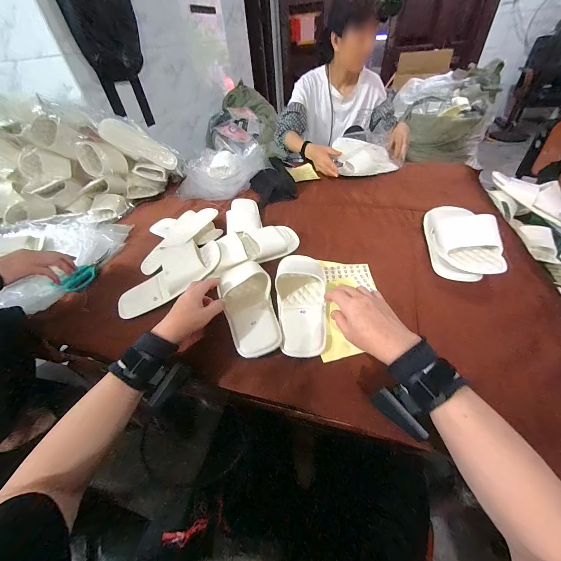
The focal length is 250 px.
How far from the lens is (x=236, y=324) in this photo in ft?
1.520

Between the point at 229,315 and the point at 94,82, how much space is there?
2.010 metres

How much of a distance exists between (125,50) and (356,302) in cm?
234.4

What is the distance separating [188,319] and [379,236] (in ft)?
1.658

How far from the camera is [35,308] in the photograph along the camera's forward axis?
0.565 m

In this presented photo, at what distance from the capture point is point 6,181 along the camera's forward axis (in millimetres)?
759

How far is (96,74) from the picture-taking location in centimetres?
156.6

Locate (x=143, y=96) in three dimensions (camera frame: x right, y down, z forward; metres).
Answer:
(-1.047, -1.412, 1.910)

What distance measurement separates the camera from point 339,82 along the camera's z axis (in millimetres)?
1082

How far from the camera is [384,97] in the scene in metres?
1.131

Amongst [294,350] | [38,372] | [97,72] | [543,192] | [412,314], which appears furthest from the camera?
[97,72]

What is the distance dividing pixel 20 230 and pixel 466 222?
1259 mm

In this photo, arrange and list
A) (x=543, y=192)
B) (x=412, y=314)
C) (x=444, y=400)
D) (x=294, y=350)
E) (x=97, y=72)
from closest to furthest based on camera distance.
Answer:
1. (x=444, y=400)
2. (x=294, y=350)
3. (x=412, y=314)
4. (x=543, y=192)
5. (x=97, y=72)

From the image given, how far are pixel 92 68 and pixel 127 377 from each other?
6.862 ft

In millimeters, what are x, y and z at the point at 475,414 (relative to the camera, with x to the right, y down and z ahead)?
(199, 136, 254)

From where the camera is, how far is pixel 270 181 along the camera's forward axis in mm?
845

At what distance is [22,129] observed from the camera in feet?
2.323

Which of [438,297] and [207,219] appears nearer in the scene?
[438,297]

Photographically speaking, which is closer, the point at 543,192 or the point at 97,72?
the point at 543,192

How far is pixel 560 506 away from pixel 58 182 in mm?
1209

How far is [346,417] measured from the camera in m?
0.372

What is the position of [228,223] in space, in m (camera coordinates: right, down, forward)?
(-0.138, -0.151, 0.662)

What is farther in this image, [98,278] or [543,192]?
[543,192]
